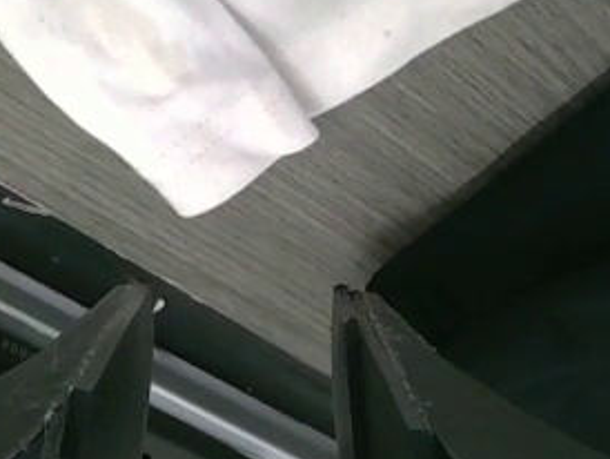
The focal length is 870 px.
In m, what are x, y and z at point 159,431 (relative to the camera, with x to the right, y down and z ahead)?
(-0.051, 0.070, 0.304)

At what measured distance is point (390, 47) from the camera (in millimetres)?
206

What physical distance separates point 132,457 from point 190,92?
0.360 ft

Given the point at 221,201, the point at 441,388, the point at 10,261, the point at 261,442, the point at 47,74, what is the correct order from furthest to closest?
the point at 261,442
the point at 10,261
the point at 221,201
the point at 47,74
the point at 441,388

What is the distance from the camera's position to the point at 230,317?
27.4 cm

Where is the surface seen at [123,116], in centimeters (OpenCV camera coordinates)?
(-4.4, -2.7, 20.7)

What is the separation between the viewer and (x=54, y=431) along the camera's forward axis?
0.269 feet

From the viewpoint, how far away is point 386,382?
0.10m

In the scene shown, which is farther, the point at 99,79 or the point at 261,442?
the point at 261,442

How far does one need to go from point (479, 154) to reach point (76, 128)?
105mm

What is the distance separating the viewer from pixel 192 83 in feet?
0.68

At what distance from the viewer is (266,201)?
241mm

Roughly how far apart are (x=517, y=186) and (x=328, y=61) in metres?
0.06

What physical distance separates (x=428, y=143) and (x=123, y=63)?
3.17 inches

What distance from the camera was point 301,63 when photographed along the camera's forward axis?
0.21 m

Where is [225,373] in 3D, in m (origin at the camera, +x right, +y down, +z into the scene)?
(-0.028, 0.050, 0.308)

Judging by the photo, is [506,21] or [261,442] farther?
[261,442]

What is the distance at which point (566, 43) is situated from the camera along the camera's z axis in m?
0.21

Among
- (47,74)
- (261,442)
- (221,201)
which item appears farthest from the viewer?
(261,442)

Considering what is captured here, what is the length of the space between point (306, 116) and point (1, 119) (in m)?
0.08

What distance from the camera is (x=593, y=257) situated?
22.0 cm

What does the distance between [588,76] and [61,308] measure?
17.0 cm

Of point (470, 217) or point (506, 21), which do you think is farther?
point (470, 217)
